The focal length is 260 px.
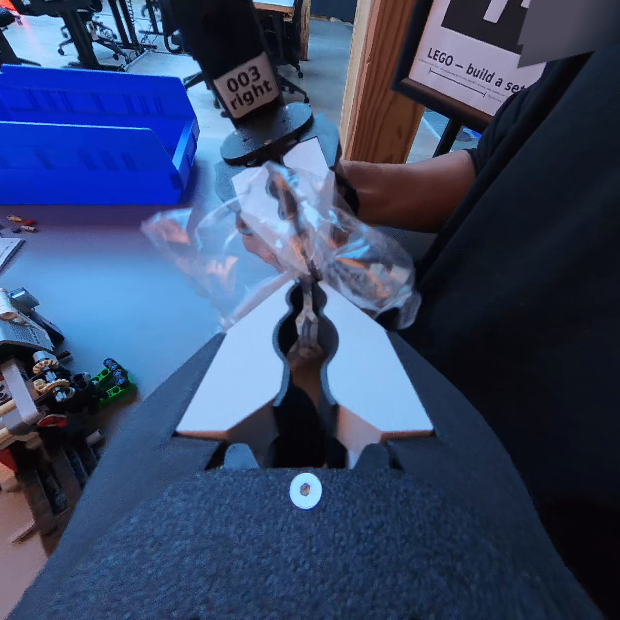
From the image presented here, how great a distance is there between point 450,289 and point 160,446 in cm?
24.8

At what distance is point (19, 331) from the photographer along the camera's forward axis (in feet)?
0.62

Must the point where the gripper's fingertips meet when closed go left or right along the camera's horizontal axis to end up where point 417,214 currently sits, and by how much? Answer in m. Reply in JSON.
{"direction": "right", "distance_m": 0.136}

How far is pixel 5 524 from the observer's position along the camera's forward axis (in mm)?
167

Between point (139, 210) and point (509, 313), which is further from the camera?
point (139, 210)

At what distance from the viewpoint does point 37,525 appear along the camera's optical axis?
0.15 meters

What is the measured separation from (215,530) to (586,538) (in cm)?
22.2

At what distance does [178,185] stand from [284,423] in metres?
0.39

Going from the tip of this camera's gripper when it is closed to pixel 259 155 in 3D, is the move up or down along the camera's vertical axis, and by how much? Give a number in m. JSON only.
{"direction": "up", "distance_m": 0.093}

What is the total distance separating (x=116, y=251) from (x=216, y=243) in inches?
10.62

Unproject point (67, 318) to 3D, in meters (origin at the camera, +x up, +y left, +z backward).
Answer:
(-0.008, 0.241, -0.259)

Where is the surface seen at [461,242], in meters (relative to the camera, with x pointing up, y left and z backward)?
(0.061, -0.136, -0.233)

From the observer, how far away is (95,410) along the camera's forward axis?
20.2 cm

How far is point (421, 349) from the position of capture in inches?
10.21

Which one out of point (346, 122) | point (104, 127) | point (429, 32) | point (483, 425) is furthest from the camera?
point (346, 122)

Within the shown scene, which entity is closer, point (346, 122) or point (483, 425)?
point (483, 425)

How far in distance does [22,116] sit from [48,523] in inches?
23.70

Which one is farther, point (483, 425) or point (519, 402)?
point (519, 402)

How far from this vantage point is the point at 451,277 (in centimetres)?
24.0

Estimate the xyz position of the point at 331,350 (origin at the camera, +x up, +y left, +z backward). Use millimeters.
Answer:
(-16, -9, -104)

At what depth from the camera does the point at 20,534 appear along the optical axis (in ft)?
0.53

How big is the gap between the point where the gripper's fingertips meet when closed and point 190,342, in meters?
0.16

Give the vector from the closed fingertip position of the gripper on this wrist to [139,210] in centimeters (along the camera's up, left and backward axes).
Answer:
(12.8, 24.2, -21.8)

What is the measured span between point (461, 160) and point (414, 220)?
0.289 ft

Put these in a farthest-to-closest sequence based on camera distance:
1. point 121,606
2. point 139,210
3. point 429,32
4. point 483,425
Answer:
point 429,32
point 139,210
point 483,425
point 121,606

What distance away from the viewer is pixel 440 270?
0.836 ft

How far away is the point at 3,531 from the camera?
0.17m
